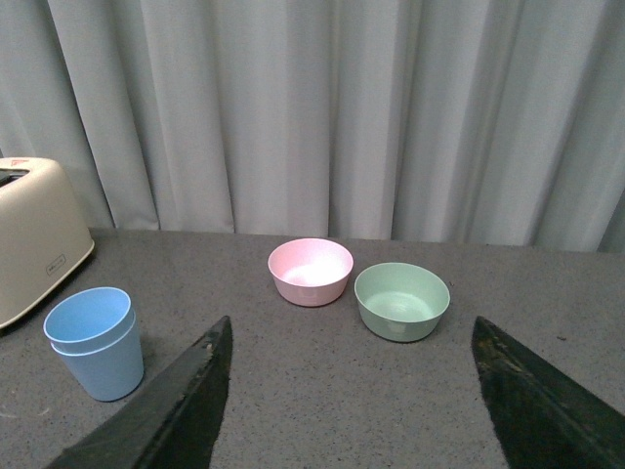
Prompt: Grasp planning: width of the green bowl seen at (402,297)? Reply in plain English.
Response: About 115 mm.

